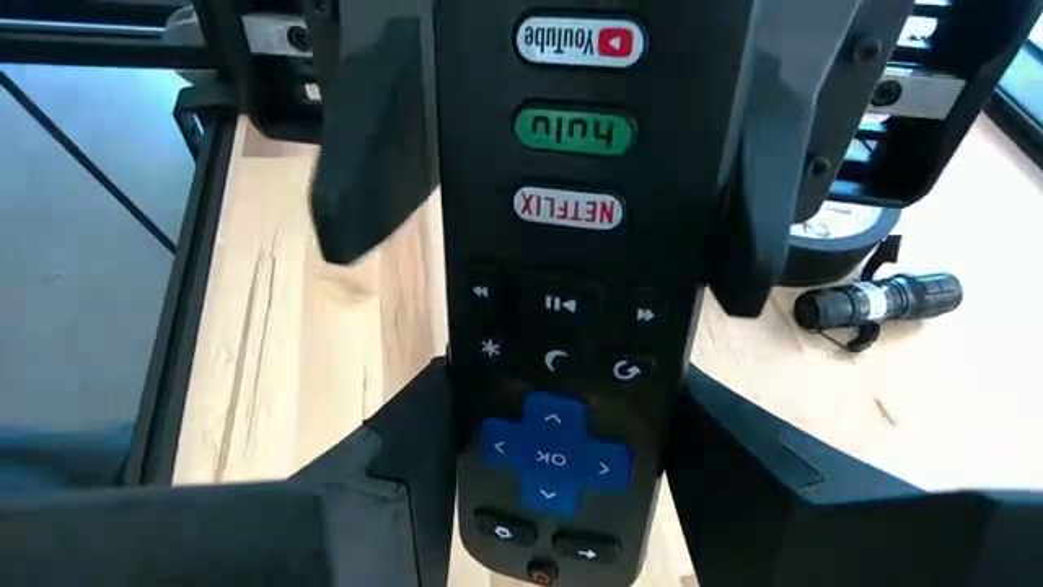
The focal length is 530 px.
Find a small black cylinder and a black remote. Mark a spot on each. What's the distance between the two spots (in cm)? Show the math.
Small black cylinder: pixel (880, 302), depth ≈ 33.1 cm
Black remote: pixel (554, 278), depth ≈ 8.0 cm
Difference in the image plane ≈ 22.1 cm
Depth difference = 33.1 - 8.0 = 25.1 cm
Total distance = sqrt(difference in the image plane^2 + depth difference^2) = sqrt(22.1^2 + 25.1^2) = 33.4 cm
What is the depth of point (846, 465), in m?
0.064
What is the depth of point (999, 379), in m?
0.359
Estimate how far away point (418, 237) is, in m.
0.355
